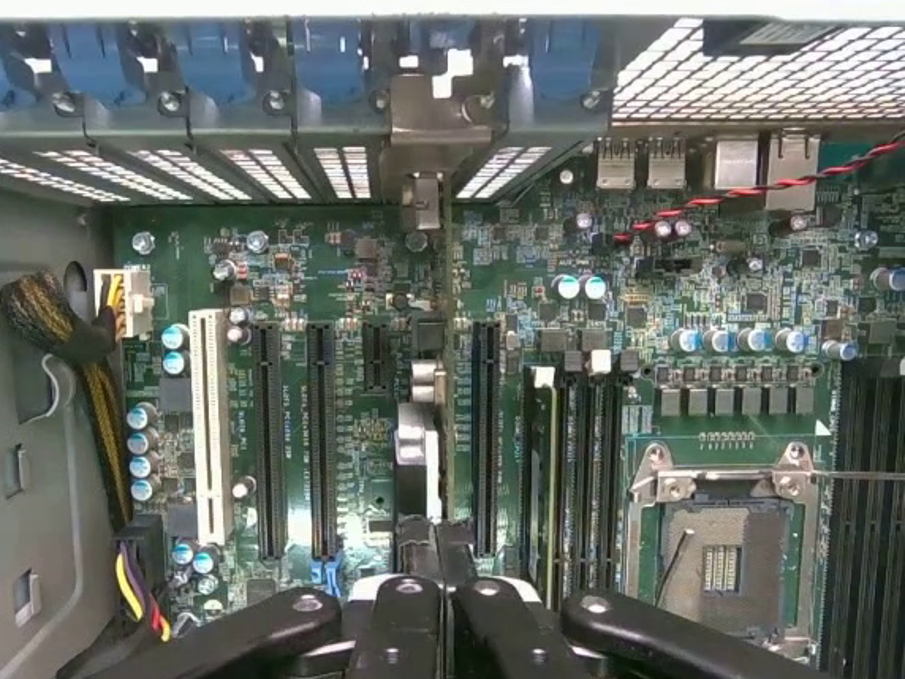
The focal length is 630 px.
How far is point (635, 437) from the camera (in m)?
0.240
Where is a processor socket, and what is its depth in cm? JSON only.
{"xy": [720, 557], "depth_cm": 24.5}
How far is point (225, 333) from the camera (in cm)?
23.0
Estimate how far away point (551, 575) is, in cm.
24.3
